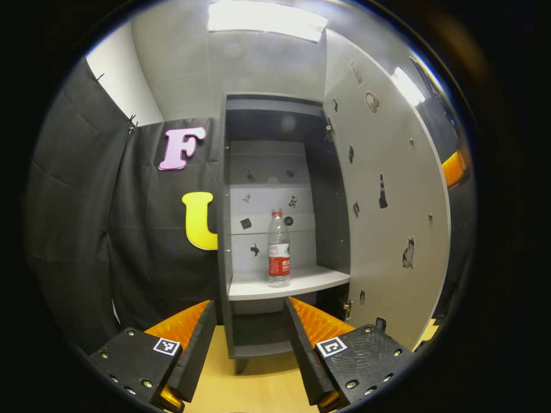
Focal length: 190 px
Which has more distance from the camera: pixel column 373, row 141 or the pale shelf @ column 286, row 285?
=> The pale shelf @ column 286, row 285.
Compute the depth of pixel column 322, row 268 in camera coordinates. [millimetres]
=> 636 millimetres.
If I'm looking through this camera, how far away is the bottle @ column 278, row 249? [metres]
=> 0.472 metres.
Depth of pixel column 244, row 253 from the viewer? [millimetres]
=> 709 millimetres.
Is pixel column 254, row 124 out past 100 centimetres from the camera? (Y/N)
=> N.
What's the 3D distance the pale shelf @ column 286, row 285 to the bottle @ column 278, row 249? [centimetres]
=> 11.6 centimetres.
